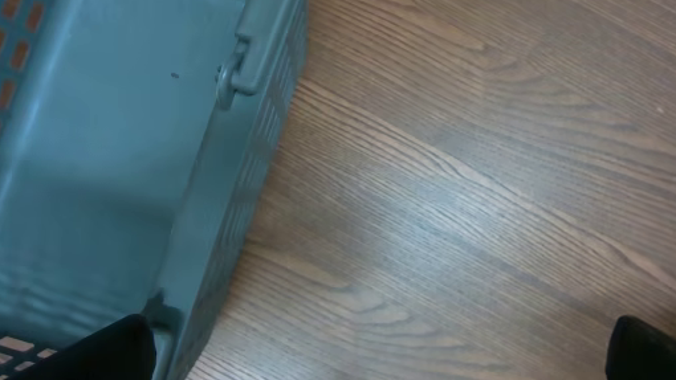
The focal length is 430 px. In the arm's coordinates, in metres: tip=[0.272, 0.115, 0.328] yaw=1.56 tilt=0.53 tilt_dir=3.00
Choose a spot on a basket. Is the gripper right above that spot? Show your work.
Basket: at (126, 49)
Spot straight below the gripper: (347, 243)
Offset right in the picture ≈ -0.216 m
Offset up in the picture ≈ 0.185 m
Picture right, in the arm's axes = (cos(yaw), sin(yaw)) = (cos(1.56), sin(1.56)) = (0.011, 1.000)
Picture up, in the arm's axes = (-sin(yaw), cos(yaw)) = (-1.000, 0.011)
Move = offset right * picture right + offset up * picture up = -0.216 * (0.011, 1.000) + 0.185 * (-1.000, 0.011) = (-0.187, -0.214) m
New position = tip + move = (0.272, 0.115) + (-0.187, -0.214) = (0.085, -0.099) m
Length of the move = sqrt((-0.187)^2 + (-0.214)^2) = 0.284 m
Lined up (within 0.02 m)? 0.284 >= 0.02, so no
